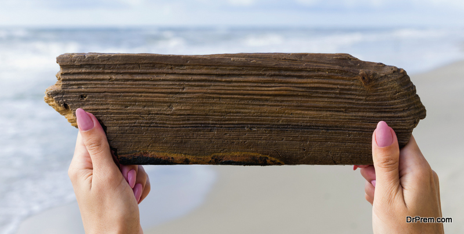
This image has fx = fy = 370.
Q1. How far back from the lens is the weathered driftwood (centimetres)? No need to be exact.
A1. 28 cm

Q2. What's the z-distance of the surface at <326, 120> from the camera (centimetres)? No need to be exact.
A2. 29 cm

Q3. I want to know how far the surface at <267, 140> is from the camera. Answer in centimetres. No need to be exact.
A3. 29 cm

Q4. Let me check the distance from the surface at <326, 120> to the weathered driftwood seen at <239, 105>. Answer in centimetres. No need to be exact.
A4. 7 cm

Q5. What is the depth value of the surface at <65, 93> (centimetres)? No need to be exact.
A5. 29 cm

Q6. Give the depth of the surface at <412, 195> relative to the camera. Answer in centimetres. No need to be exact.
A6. 28 cm

